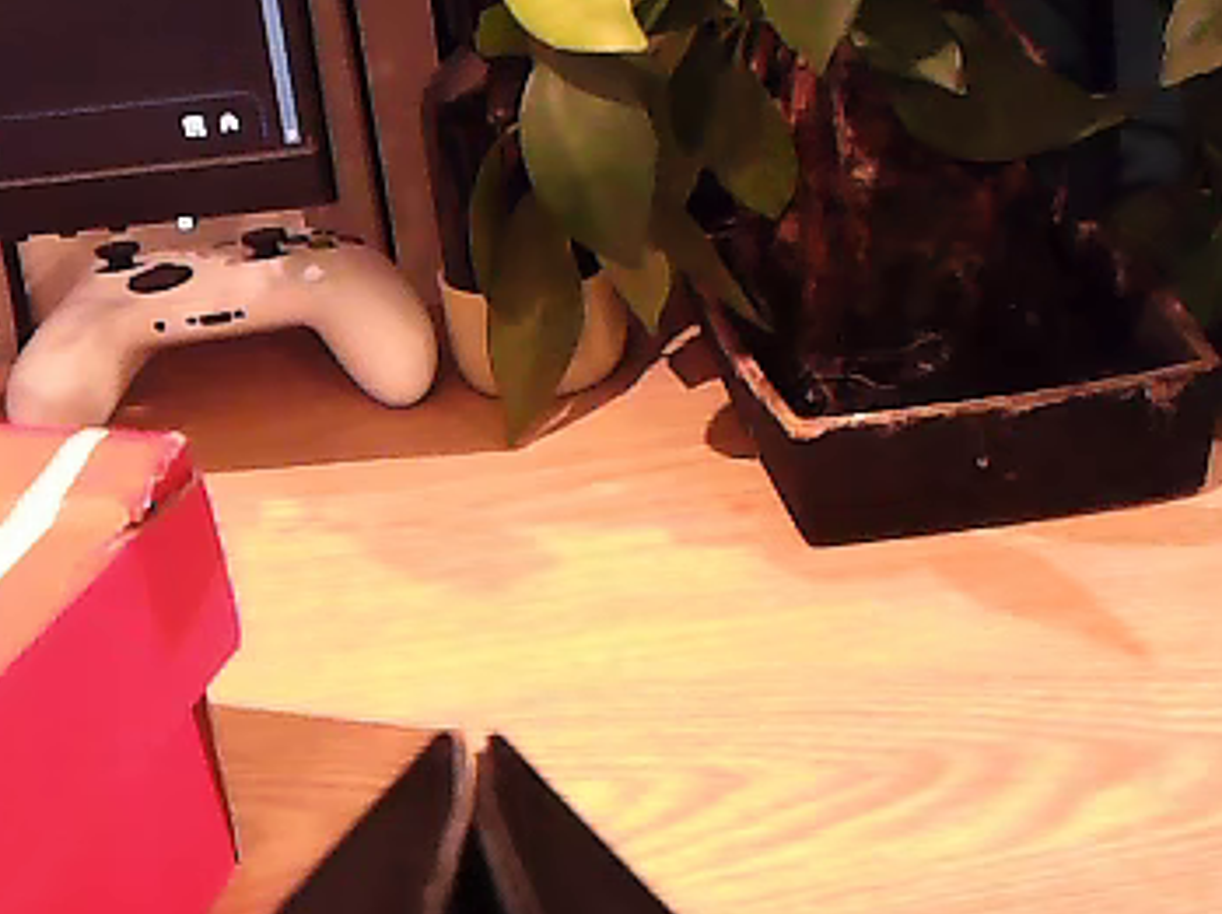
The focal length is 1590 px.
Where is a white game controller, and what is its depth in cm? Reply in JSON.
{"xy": [148, 299], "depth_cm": 60.1}
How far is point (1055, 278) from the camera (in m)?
0.505
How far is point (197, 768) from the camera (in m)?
0.345
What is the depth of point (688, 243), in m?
0.483
